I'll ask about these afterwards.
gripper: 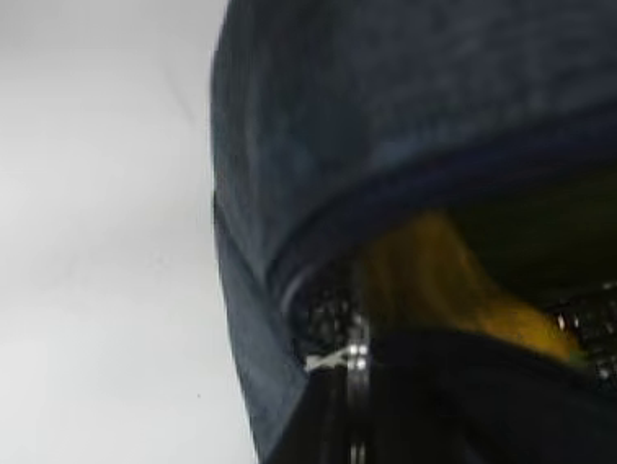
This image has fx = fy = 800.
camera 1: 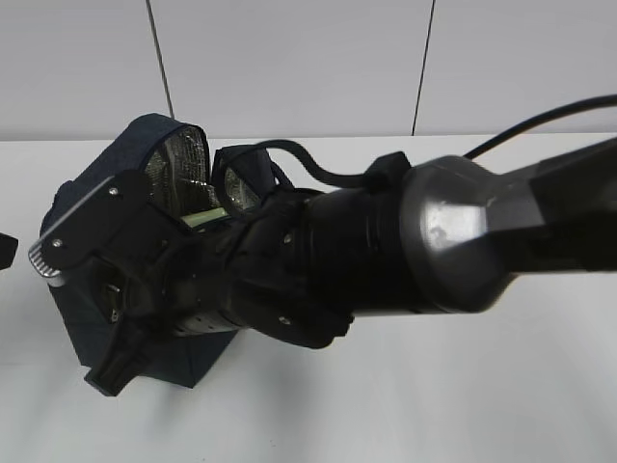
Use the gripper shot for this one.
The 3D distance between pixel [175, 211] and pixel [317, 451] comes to 19.5 centimetres.
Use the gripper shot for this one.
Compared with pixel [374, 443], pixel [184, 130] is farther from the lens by 19.9 centimetres.
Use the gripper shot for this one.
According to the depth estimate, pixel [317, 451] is 9.0 centimetres from the camera.
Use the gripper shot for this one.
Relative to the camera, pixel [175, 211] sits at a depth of 27.8 centimetres.
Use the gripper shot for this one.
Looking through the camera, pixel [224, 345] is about 25.6 centimetres away.
